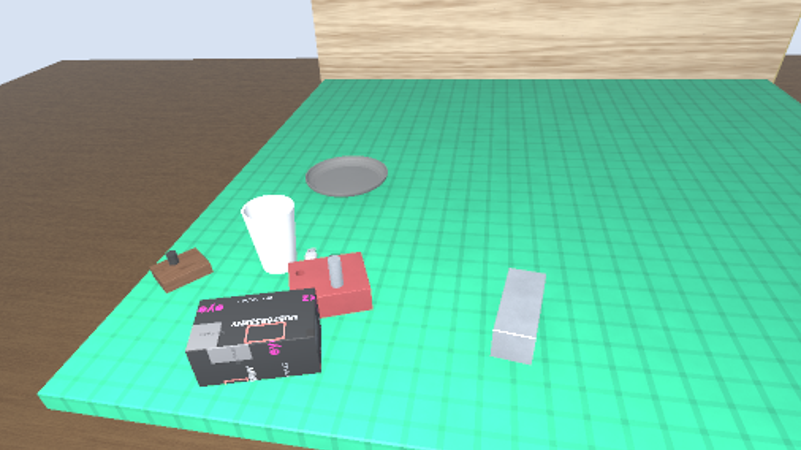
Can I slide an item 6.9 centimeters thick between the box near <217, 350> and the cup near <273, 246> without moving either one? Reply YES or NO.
YES
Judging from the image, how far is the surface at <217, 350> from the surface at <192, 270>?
approximately 21.7 centimeters
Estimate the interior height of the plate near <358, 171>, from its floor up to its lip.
approximately 1.4 centimeters
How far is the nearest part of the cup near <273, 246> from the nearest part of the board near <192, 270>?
approximately 7.0 centimeters
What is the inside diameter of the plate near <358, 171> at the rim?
approximately 14.8 centimeters
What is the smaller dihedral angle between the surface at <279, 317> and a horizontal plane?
approximately 0 degrees
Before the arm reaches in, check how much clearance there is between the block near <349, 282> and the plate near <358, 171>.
approximately 19.9 centimeters
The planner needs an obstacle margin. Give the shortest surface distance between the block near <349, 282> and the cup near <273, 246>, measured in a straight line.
approximately 2.3 centimeters
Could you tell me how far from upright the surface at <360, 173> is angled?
approximately 89 degrees
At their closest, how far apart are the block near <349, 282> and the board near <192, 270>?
approximately 12.4 centimeters
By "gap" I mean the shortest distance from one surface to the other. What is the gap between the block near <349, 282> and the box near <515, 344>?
approximately 15.6 centimeters
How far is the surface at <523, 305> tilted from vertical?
approximately 90 degrees
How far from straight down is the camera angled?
approximately 58 degrees
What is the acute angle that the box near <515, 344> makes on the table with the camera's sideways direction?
approximately 72 degrees
